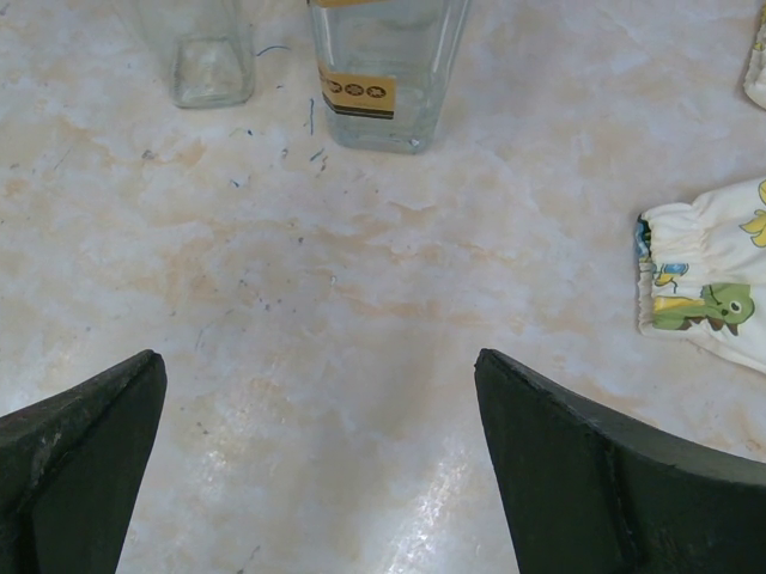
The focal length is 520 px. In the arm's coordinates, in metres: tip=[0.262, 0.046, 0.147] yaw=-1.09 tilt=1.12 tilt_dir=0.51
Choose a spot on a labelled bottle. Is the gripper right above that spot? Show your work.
Labelled bottle: pixel (388, 41)
Where the gripper would land: (337, 391)
Error right in the picture ≈ 0.025 m
Error up in the picture ≈ 0.136 m
Picture right, in the arm's axes = (cos(yaw), sin(yaw)) = (cos(-1.09), sin(-1.09)) = (0.462, -0.887)
Picture up, in the arm's axes = (-sin(yaw), cos(yaw)) = (0.887, 0.462)
Move = error right × picture right + error up × picture up = 0.025 × (0.462, -0.887) + 0.136 × (0.887, 0.462) = (0.132, 0.041) m
Goal = tip + move = (0.262, 0.046) + (0.132, 0.041) = (0.394, 0.087) m
Distance to move = √(0.132² + 0.041²) = 0.138 m
Lined up (within 0.02 m)? 0.138 ≥ 0.02, so no
